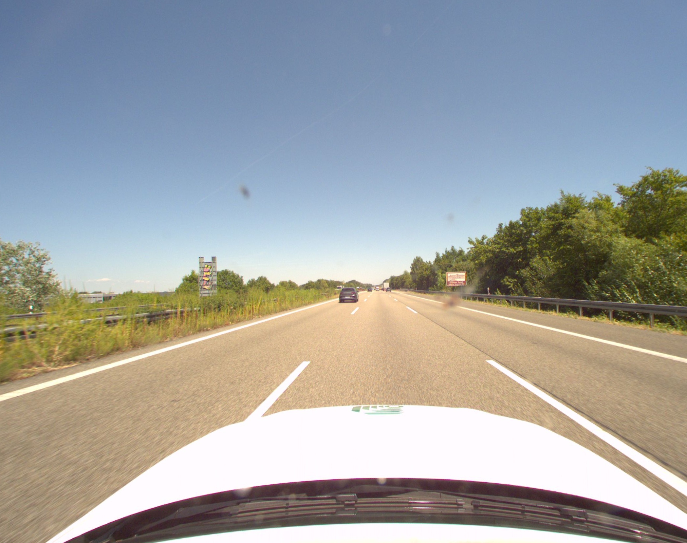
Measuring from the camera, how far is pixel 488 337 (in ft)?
29.0

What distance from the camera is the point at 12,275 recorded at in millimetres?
35769

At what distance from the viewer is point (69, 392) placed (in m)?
5.14

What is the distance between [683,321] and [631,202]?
7975 mm

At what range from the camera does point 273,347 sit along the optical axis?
8.35m

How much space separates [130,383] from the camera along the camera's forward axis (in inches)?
217

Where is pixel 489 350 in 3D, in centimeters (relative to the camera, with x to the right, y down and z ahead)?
(337, 180, 694)

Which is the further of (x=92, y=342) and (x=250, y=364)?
(x=92, y=342)

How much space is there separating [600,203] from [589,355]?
1585 cm

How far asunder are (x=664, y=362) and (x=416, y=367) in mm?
4794

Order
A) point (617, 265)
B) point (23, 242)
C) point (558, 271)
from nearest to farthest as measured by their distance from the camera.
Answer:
1. point (617, 265)
2. point (558, 271)
3. point (23, 242)

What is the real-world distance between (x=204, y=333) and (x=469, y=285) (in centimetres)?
4555

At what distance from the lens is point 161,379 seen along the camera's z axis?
5.62 m

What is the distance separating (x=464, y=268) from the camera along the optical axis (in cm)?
4971

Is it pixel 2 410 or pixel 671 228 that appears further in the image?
pixel 671 228

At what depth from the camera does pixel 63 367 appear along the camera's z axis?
6.91 meters

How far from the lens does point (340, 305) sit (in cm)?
2697

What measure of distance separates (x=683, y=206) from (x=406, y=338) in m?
18.9

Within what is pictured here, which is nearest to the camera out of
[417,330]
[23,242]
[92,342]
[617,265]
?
[92,342]

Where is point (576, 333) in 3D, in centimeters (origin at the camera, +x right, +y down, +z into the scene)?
(714, 188, 899)

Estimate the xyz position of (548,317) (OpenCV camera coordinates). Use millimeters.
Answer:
(9587, 2113, 13902)

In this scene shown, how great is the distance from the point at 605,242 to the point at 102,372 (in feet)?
71.9

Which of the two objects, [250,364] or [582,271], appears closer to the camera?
[250,364]
